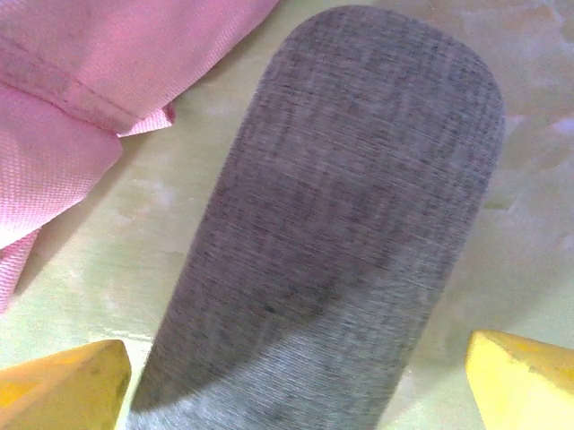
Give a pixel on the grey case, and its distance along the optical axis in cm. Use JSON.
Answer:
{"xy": [341, 225], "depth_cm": 7.3}

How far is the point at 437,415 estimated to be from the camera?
0.116 meters

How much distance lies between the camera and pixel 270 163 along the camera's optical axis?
7.4cm

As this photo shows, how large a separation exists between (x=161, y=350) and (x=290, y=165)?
0.167 feet

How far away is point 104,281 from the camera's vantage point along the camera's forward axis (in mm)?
118

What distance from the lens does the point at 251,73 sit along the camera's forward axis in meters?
0.110

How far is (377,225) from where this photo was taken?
0.073 meters

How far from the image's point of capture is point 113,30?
0.070 metres

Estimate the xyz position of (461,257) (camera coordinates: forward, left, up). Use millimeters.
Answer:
(112, -55, -13)

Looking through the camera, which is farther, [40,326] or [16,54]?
[40,326]

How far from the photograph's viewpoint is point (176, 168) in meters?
0.113

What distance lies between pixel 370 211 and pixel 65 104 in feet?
0.224

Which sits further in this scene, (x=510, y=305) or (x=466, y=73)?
(x=510, y=305)

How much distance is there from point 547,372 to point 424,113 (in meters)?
0.057

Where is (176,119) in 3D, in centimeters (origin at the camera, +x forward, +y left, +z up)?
(11.2, 3.6, 3.1)

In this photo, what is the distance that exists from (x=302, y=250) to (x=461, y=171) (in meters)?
0.037

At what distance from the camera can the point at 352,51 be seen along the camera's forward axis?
7.4cm
